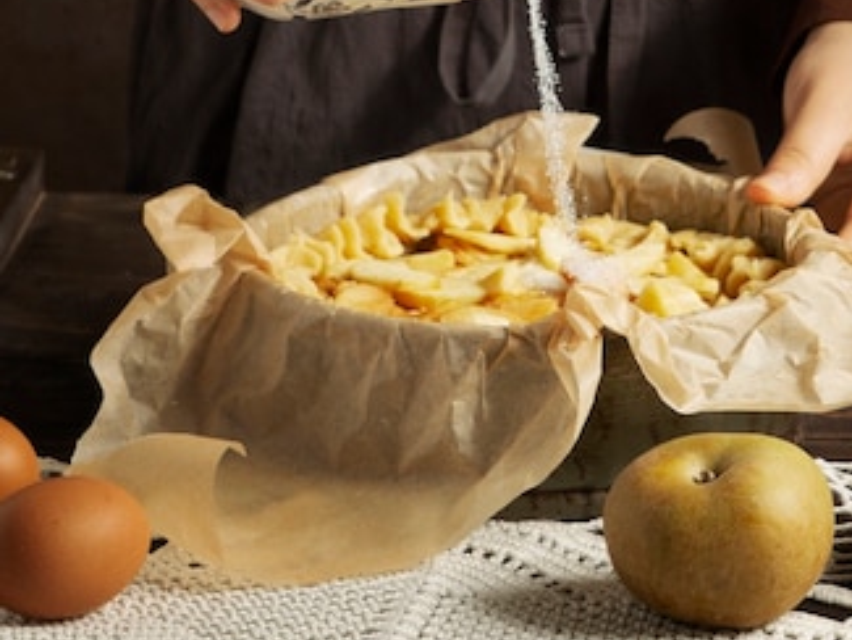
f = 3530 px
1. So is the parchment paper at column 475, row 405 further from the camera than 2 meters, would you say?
Nope
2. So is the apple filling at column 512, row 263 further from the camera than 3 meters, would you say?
Nope
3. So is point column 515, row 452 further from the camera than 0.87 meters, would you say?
Yep
